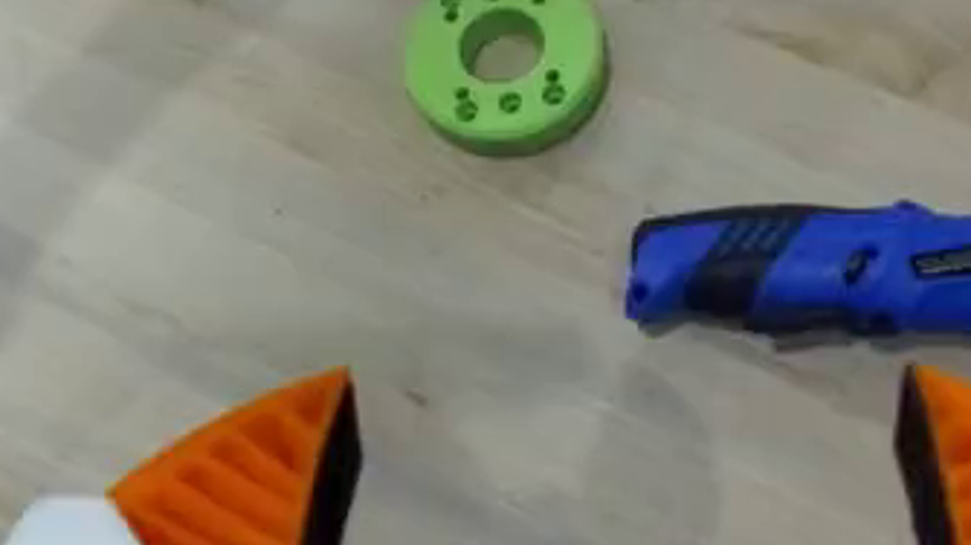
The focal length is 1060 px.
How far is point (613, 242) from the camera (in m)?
0.45
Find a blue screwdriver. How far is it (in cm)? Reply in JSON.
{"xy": [769, 268], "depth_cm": 40.5}
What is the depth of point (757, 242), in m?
0.41
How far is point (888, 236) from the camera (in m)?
0.40
